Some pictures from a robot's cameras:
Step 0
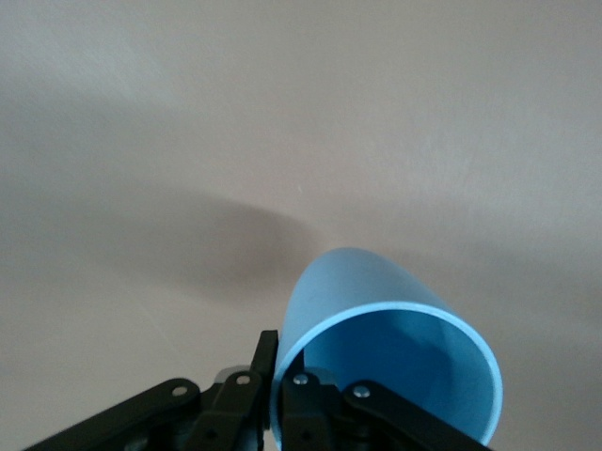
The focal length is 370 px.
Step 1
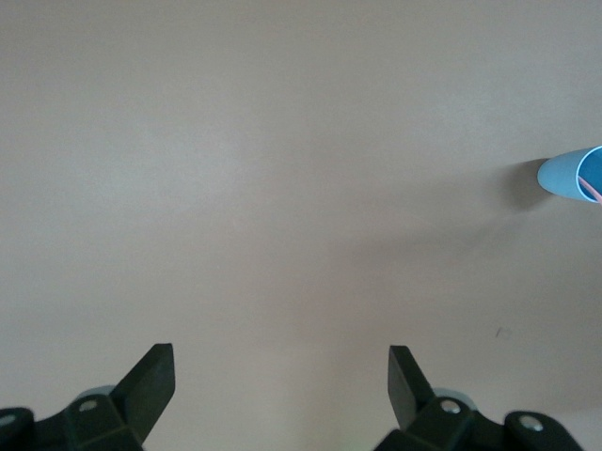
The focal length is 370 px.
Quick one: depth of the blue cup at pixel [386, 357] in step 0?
It's about 19.3 cm away.
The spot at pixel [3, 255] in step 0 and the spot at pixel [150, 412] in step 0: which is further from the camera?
The spot at pixel [3, 255] in step 0 sits farther back.
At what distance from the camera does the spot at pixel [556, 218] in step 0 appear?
Depth: 29.1 cm.
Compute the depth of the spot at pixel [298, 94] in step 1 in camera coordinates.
Somewhere near 57.8 cm.
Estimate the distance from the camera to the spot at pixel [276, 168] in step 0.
The spot at pixel [276, 168] in step 0 sits about 27.2 cm away.
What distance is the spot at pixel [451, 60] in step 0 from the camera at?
26.1 cm or so.
